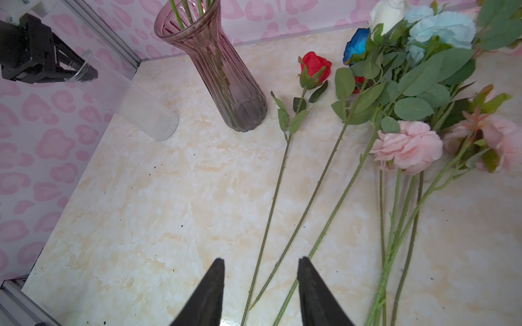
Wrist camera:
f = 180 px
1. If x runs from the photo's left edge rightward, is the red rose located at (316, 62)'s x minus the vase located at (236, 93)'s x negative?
no
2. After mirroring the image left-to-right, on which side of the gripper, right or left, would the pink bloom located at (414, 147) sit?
left
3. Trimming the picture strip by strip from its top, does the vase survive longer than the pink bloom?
no
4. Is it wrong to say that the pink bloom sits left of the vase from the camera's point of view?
yes
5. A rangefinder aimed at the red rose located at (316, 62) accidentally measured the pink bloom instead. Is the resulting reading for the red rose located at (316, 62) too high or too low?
too low
